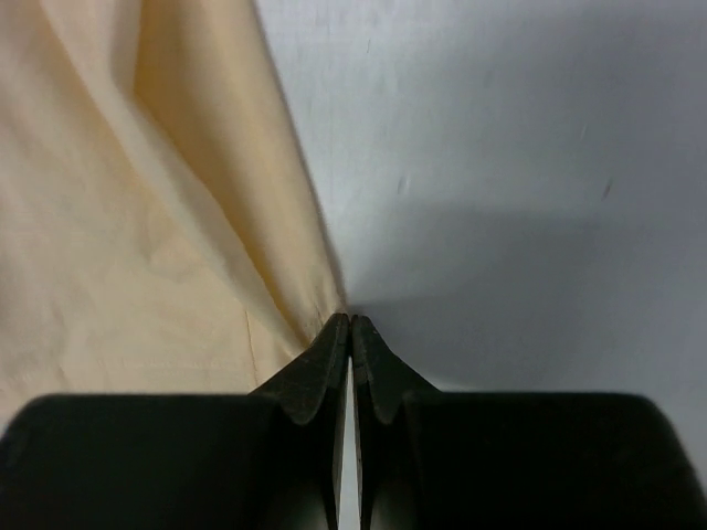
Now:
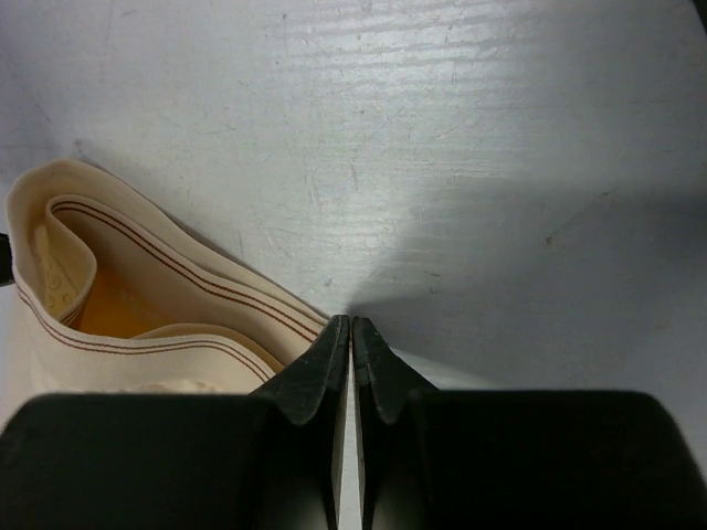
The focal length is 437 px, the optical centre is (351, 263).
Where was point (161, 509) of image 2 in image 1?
on the gripper
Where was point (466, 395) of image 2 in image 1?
on the gripper
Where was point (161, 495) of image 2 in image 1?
on the gripper
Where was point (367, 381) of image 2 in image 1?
on the gripper
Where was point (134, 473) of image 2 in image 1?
on the gripper
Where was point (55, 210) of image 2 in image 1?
out of view
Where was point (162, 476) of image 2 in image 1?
on the gripper
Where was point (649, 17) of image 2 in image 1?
out of view
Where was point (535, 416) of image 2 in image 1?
on the gripper
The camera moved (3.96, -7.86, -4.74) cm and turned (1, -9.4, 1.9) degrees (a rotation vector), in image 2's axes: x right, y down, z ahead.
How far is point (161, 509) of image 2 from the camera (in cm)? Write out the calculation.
In image 1: it moves with the camera, so can't triangulate
Depth ≈ 2.9 cm
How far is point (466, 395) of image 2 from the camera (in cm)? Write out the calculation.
In image 1: it moves with the camera, so can't triangulate
Depth ≈ 3.4 cm
